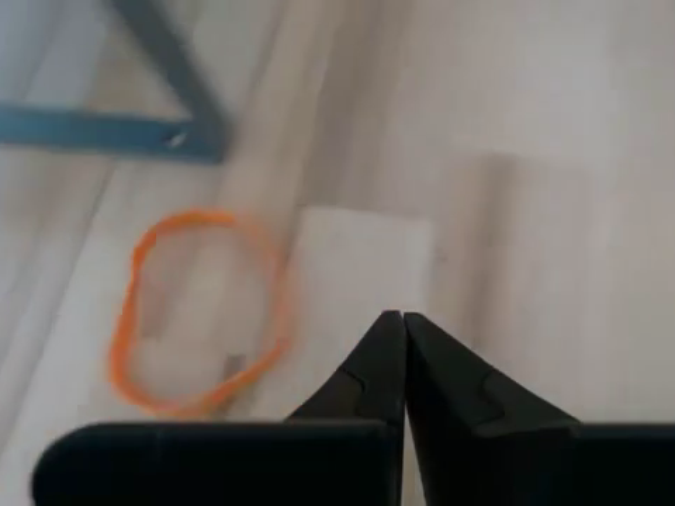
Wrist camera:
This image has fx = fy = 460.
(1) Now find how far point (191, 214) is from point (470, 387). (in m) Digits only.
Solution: 0.114
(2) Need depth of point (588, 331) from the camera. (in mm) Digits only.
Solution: 122
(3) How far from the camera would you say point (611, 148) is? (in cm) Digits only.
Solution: 13.8
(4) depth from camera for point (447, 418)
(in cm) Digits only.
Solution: 6.5
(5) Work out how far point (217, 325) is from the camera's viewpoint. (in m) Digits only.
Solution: 0.139
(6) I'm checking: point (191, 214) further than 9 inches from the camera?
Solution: Nope
